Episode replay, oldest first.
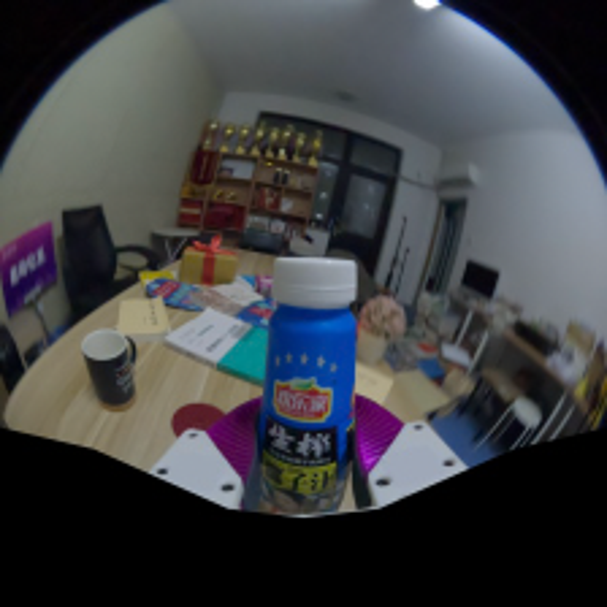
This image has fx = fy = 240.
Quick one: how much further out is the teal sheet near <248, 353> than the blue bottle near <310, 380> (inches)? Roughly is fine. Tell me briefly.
15 inches, approximately.

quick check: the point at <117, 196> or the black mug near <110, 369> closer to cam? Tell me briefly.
The black mug near <110, 369> is nearer.

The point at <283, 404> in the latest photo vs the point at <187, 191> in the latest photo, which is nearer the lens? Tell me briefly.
The point at <283, 404> in the latest photo sits closer.

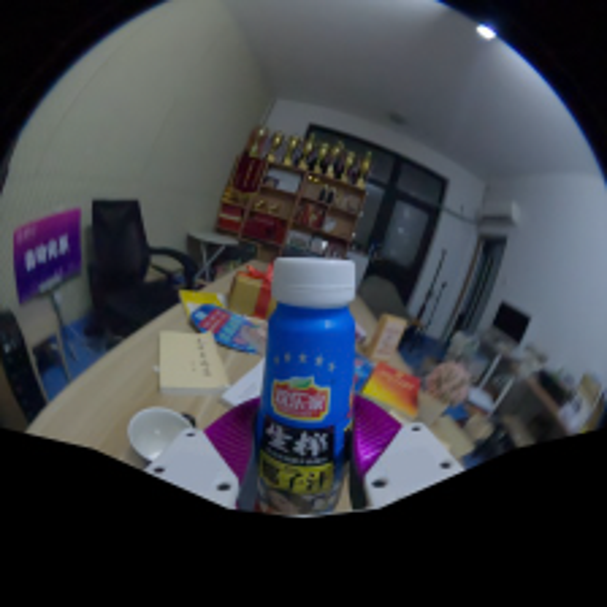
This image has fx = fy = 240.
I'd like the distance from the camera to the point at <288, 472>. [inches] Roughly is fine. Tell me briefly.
Maybe 3 inches.

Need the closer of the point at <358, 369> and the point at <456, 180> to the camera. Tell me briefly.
That's the point at <358, 369>.

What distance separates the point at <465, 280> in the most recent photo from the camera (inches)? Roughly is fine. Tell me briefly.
About 136 inches.

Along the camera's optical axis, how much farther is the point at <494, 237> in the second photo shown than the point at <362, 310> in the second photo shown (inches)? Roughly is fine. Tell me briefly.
Roughly 49 inches farther from the camera.

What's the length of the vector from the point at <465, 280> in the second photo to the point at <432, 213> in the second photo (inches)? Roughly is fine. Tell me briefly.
Approximately 52 inches.

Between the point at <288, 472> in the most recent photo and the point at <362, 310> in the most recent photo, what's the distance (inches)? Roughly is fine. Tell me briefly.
That's roughly 53 inches.

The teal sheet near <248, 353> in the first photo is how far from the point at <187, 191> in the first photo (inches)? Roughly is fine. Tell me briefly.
Looks like 126 inches.

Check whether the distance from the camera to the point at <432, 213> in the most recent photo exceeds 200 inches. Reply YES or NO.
NO

